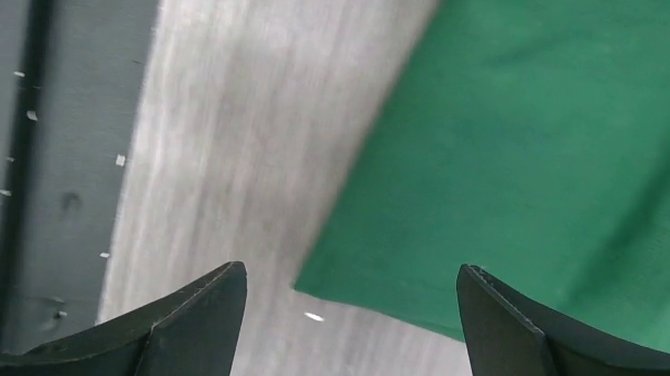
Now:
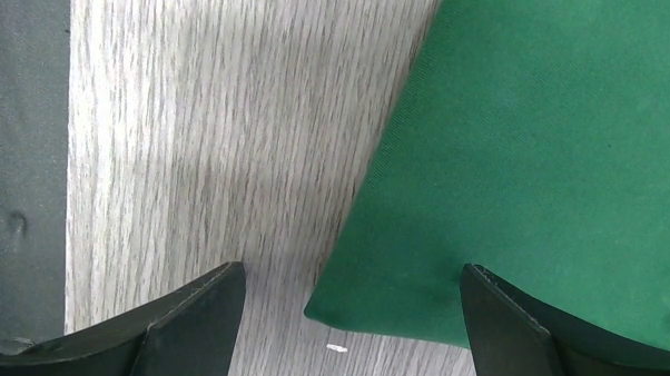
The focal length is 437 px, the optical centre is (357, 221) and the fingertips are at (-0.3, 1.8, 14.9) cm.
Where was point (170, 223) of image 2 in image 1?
[200, 206]
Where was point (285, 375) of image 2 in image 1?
[272, 337]
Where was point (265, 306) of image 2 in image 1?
[262, 277]
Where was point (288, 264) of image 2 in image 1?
[282, 244]
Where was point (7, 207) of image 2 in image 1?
[64, 187]
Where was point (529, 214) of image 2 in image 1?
[457, 219]
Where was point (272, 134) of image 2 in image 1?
[279, 147]
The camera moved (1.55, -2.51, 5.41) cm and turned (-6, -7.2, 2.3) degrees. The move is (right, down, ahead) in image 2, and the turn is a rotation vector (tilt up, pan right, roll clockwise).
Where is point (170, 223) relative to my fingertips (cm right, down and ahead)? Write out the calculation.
In image 1: (200, 206)
Lens distortion: small
Without the rotation = (200, 206) rotated by (6, 7.2, -2.3) degrees = (257, 166)
Disparity in x = 257 - 170 = 87 px
Pixels from centre = 257 - 357 = -100 px
Depth = (focal length * move right - pixels from centre * move ahead) / disparity = (437 * 1.55 - (-100) * 5.41) / 87 = (677.35 - (-541)) / 87 = 1218.35 / 87 = 14.0 cm
Right of the camera = (x - centre x) * depth / focal length = (170 - 357) * 14.0 / 437 = -6.0 cm
Down from the camera = (y - centre y) * depth / focal length = (223 - 221) * 14.0 / 437 = 0.1 cm
Offset = (right, down, depth) - fingertips = (-6.0, 0.1, 14.0) - (-0.3, 1.8, 14.9) = (-5.7, -1.7, -0.9) cm
Between the fingers? no
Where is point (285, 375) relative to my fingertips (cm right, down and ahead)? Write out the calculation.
In image 1: (272, 337)
Lens distortion: small
Without the rotation = (272, 337) rotated by (6, 7.2, -2.3) degrees = (333, 290)
Disparity in y = 290 - 375 = -85 px
Pixels from centre = 290 - 221 = 69 px
Depth = (focal length * move down - pixels from centre * move ahead) / disparity = (437 * (-2.51) - 69 * 5.41) / (-85) = (-1096.87 - 373.29) / (-85) = -1470.16 / (-85) = 17.3 cm
Right of the camera = (x - centre x) * depth / focal length = (285 - 357) * 17.3 / 437 = -2.9 cm
Down from the camera = (y - centre y) * depth / focal length = (375 - 221) * 17.3 / 437 = 6.1 cm
Offset = (right, down, depth) - fingertips = (-2.9, 6.1, 17.3) - (-0.3, 1.8, 14.9) = (-2.6, 4.3, 2.4) cm
Between the fingers? no
